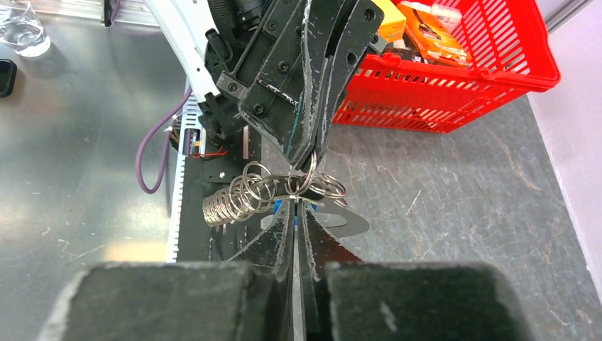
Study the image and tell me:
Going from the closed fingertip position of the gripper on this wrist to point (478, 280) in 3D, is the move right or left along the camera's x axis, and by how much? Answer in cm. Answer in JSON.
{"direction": "right", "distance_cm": 2.1}

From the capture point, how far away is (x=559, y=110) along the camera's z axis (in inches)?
28.98

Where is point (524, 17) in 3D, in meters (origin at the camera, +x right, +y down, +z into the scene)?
(0.400, -0.273, 0.538)

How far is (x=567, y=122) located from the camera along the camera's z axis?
2.357 feet

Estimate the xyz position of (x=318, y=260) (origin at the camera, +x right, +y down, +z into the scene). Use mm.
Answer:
(5, 23, 79)

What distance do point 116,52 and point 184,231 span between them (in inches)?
15.56

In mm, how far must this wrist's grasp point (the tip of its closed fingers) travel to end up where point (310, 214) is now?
27

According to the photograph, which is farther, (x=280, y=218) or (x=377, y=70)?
(x=377, y=70)

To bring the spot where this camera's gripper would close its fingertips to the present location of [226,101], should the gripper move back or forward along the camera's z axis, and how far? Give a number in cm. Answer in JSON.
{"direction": "forward", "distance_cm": 30.8}

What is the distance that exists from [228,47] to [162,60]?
1.326 feet

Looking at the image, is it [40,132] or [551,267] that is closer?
[40,132]

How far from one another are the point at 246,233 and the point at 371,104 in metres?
0.325

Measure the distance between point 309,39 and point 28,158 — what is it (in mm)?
582

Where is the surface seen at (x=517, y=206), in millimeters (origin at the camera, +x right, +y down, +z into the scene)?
(486, 78, 675)

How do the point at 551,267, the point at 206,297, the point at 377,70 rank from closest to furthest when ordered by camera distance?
1. the point at 206,297
2. the point at 377,70
3. the point at 551,267

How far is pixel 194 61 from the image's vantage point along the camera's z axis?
431 millimetres

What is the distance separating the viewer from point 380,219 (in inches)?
23.60

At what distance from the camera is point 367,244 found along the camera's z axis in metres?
0.578

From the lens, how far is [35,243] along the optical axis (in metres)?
0.470

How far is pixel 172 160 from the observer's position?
559 millimetres

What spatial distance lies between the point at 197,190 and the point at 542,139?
83.0 centimetres

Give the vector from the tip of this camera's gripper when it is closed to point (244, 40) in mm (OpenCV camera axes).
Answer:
(-49, -140, 135)

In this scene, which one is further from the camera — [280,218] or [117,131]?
[117,131]

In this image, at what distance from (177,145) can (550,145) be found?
871 mm

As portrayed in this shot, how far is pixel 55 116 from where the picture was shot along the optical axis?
0.544 metres

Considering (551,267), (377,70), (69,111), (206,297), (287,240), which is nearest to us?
(206,297)

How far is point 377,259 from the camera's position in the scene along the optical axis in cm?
57.0
